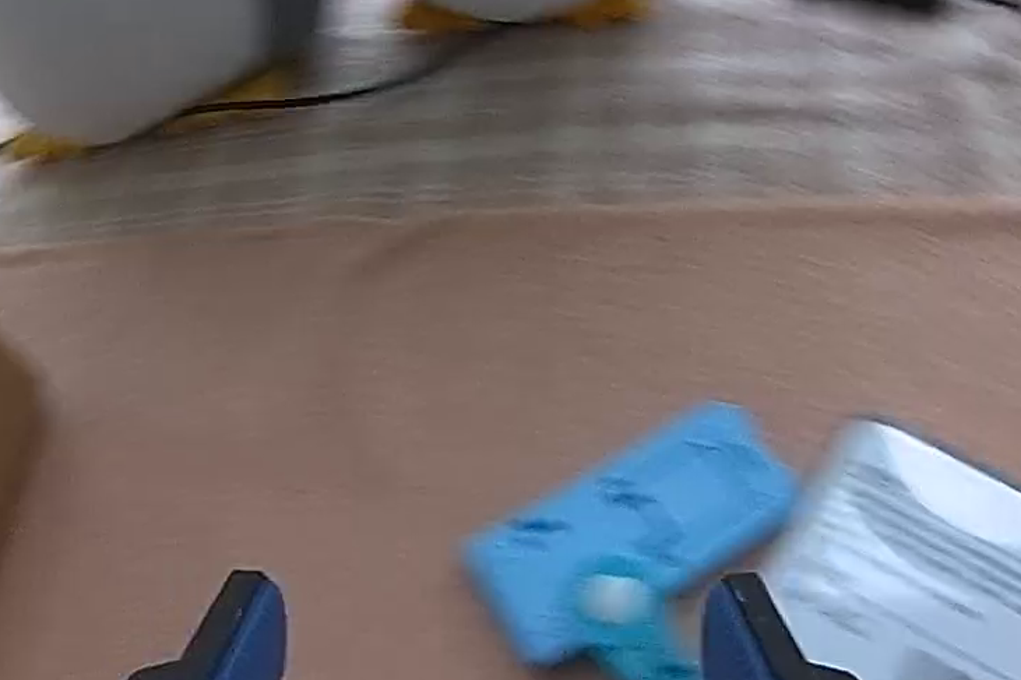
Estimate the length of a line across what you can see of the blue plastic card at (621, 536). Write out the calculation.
Real span ≈ 7.8 cm
Opposite edges: (496, 612), (766, 449)
Apparent span = √((766 − 496)² + (612 − 449)²) = 315 px
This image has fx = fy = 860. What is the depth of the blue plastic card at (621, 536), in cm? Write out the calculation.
Depth = focal length × real span / apparent span = 860 × 7.8 / 315 = 21.3 cm
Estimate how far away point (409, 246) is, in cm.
27.6
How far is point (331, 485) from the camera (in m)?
0.237
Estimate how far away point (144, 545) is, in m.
0.242
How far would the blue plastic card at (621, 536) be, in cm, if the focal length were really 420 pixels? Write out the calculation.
Depth = focal length × real span / apparent span = 420 × 7.8 / 315 = 10.4 cm
